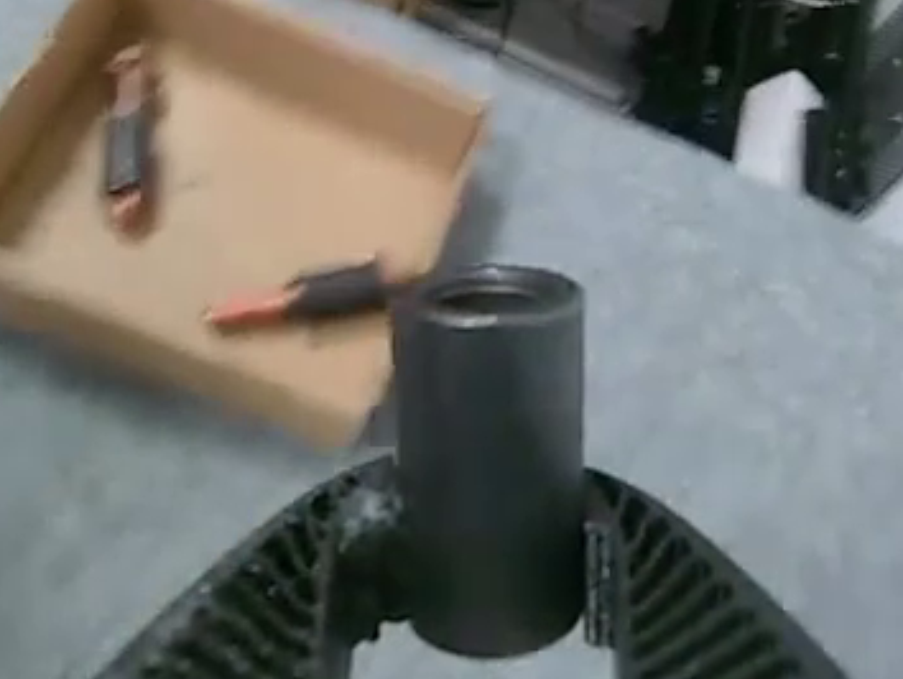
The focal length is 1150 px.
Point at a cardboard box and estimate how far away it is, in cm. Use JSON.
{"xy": [309, 156], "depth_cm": 45.8}
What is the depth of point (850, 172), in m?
1.19
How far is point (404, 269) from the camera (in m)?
0.43
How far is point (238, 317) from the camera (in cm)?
40.7
